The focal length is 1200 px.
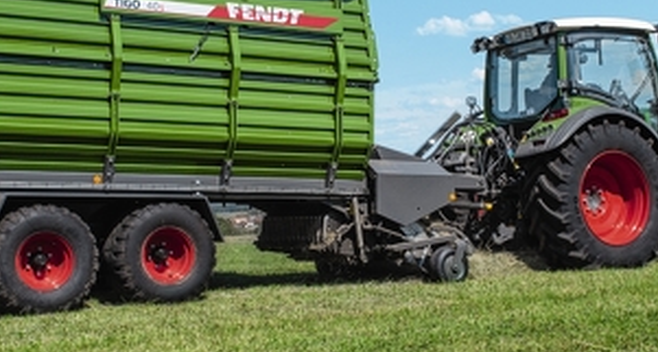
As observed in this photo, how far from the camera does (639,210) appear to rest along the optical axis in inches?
501

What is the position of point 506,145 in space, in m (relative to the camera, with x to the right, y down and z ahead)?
(1.86, -0.33, 12.67)

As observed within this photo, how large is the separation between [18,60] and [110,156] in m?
1.11

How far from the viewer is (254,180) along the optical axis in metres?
11.0

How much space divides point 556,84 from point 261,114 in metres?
3.63

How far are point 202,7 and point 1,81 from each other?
1.89 m

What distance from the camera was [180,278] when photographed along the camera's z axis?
10441mm

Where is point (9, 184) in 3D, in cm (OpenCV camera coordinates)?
(-257, 7, 969)

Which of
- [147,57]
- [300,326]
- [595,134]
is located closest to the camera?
[300,326]

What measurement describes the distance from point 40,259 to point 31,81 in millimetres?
1448

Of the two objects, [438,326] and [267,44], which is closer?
[438,326]

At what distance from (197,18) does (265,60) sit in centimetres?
76

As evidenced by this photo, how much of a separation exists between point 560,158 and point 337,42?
2.64 m

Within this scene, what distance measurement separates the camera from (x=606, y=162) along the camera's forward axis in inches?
499

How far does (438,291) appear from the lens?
34.4 feet

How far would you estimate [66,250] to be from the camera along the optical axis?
9850 millimetres

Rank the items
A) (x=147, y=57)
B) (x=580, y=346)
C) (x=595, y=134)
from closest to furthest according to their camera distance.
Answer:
(x=580, y=346) < (x=147, y=57) < (x=595, y=134)

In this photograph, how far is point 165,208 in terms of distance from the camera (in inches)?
405

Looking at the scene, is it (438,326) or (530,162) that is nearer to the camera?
(438,326)

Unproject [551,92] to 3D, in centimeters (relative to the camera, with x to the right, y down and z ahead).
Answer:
(238, -89, 1284)

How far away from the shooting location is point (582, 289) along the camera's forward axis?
388 inches

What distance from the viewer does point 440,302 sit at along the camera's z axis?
9.51m

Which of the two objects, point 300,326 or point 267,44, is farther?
point 267,44
